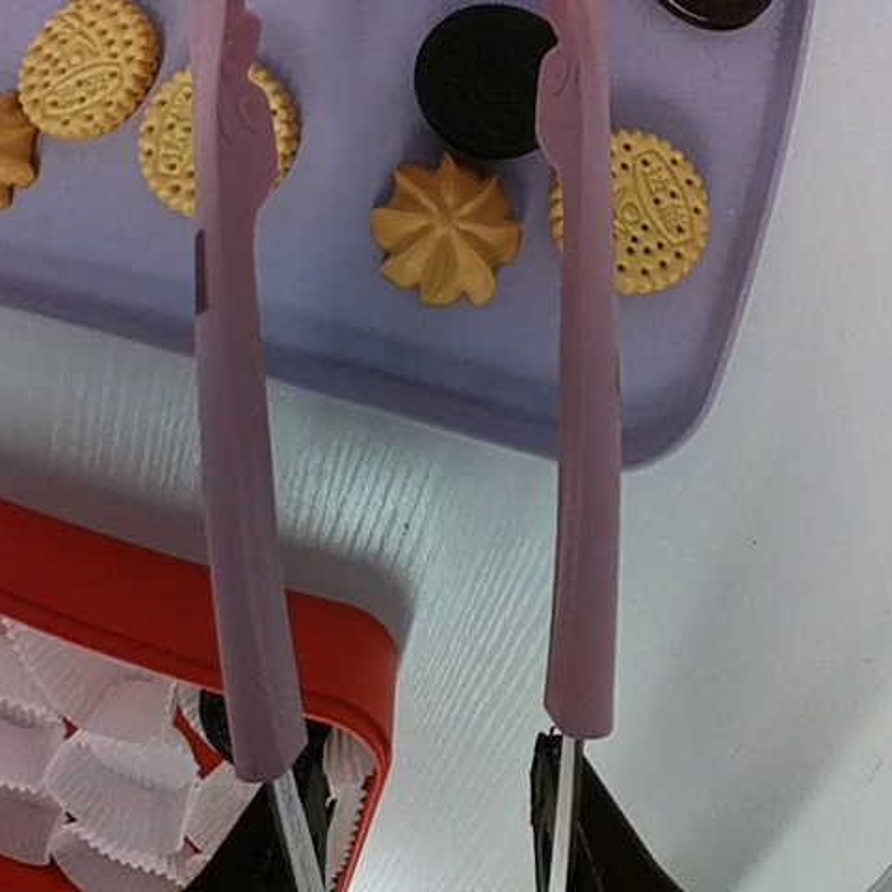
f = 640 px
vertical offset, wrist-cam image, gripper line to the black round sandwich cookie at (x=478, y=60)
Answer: up by 4.5 inches
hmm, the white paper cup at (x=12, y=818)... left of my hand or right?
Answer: left
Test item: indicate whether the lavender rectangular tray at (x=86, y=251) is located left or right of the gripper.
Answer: left
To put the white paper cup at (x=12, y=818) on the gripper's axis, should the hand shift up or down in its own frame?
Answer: down
